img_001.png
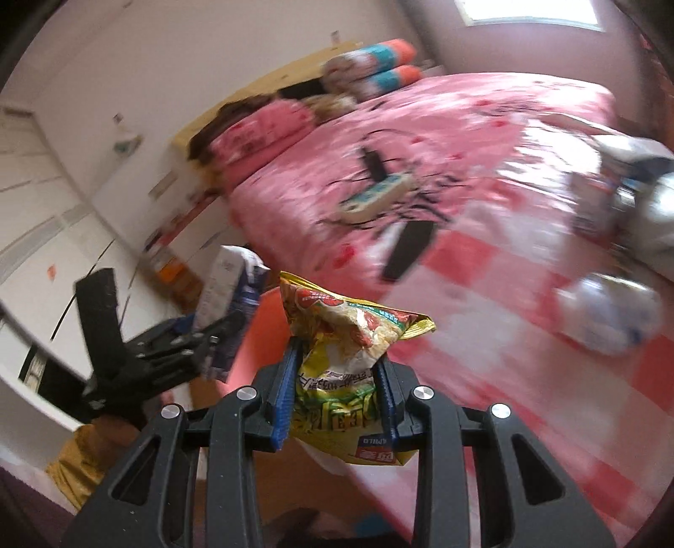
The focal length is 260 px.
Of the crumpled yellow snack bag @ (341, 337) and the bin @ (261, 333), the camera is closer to the crumpled yellow snack bag.
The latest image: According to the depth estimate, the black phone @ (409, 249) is 39.2 cm from the camera.
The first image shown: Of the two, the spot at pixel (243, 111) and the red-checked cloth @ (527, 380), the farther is the spot at pixel (243, 111).
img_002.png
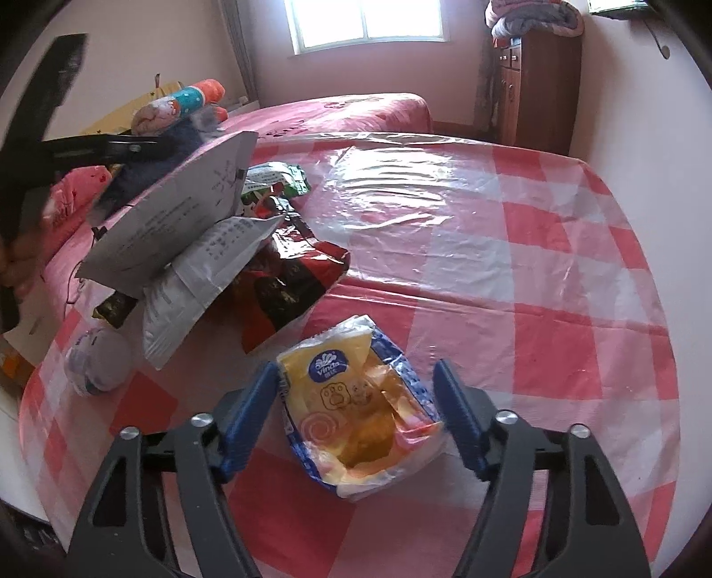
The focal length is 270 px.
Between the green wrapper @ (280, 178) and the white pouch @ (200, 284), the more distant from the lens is the green wrapper.
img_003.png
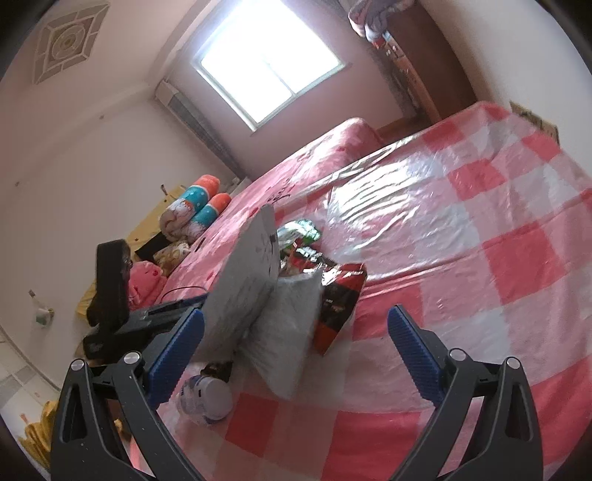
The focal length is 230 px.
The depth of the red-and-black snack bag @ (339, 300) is 16.8 cm.
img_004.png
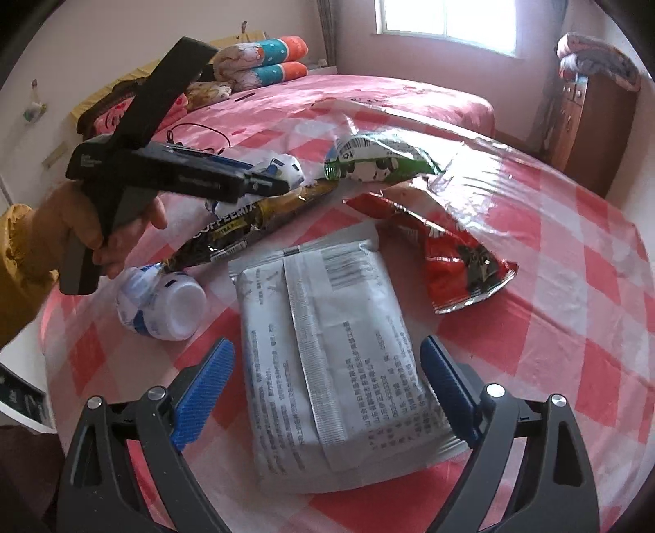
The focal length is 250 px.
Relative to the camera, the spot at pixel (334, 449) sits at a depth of 8.6 cm.
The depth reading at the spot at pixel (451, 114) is 68.9 cm.
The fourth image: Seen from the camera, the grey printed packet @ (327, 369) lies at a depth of 10.3 cm.
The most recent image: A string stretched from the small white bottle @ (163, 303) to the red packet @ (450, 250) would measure 16.4 cm.
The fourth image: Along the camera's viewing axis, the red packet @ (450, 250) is 12.7 cm out.
